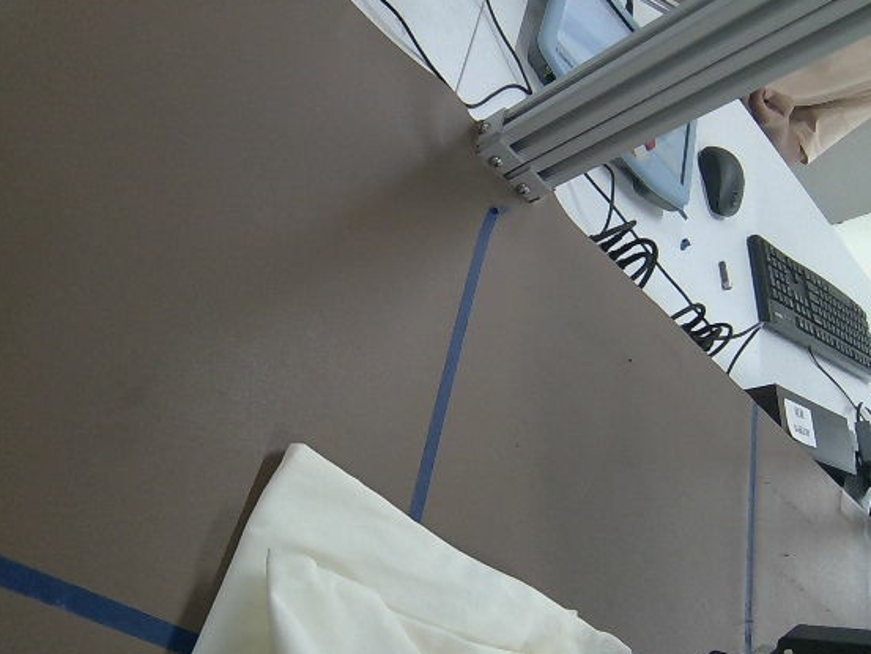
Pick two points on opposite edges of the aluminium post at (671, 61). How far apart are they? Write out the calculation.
True span ≈ 6.4 cm
Opposite edges: (653, 23), (698, 116)
Span in pixels = √((698 − 653)² + (116 − 23)²) = 103 px
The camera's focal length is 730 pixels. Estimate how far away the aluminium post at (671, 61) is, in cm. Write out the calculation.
Depth = focal length × true span / span in pixels = 730 × 6.4 / 103 = 45.4 cm
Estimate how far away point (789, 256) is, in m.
1.24
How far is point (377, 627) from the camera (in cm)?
33.6
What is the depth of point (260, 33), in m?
0.43
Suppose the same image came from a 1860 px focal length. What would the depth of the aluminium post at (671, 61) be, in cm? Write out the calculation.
Depth = focal length × true span / span in pixels = 1860 × 6.4 / 103 = 115.6 cm
